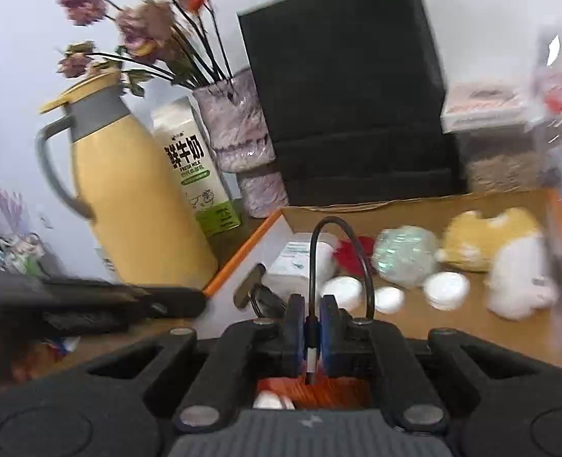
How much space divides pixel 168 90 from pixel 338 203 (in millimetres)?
377

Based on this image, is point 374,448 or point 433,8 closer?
point 374,448

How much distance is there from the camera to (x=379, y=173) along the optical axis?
49.9cm

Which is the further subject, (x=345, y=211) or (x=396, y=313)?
(x=345, y=211)

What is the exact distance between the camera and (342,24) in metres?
0.413

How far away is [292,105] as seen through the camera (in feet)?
1.683

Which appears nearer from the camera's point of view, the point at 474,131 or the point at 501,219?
the point at 501,219

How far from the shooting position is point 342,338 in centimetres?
9.5

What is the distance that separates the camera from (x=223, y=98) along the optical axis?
0.540 metres

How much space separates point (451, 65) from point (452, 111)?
14.8cm

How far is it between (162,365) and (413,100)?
43.1 cm

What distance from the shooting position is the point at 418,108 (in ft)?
1.381

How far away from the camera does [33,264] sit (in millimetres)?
1474

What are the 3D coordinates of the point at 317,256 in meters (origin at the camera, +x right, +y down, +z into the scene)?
(0.040, 0.030, 0.415)

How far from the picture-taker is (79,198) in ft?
1.395

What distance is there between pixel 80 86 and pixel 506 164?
0.525m

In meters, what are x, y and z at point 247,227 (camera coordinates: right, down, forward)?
(-0.056, -0.001, 0.638)

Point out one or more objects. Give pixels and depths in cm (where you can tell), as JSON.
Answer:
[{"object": "milk carton", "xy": [197, 170], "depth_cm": 60.7}, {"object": "yellow jug", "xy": [136, 185], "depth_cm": 43.6}, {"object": "black looped cable", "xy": [332, 224]}]
